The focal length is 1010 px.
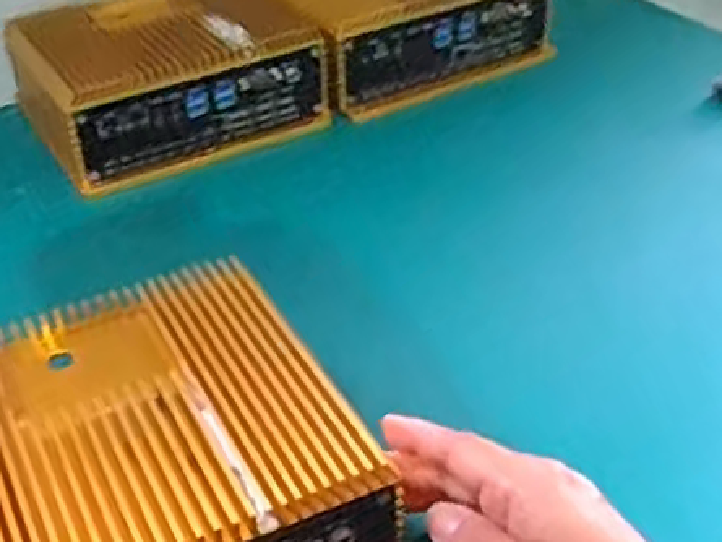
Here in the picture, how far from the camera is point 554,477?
0.36 metres

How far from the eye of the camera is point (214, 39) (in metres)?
0.68

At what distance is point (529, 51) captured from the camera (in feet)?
2.61

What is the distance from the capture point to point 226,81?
67.6 cm

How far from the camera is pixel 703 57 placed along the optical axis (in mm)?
757

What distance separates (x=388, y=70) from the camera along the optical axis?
741 mm

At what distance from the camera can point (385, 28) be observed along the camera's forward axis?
0.72 metres
